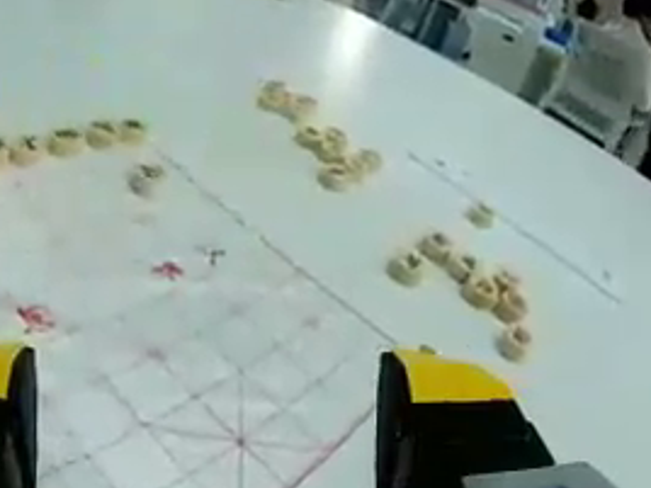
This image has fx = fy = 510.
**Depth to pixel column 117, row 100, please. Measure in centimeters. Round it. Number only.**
43

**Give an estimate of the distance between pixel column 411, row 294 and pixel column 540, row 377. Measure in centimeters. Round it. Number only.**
12

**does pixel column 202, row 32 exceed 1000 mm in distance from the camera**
no

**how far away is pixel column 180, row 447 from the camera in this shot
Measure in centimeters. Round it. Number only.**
21

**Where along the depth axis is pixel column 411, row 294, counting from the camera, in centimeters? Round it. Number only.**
36

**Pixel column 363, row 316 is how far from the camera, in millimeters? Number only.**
329

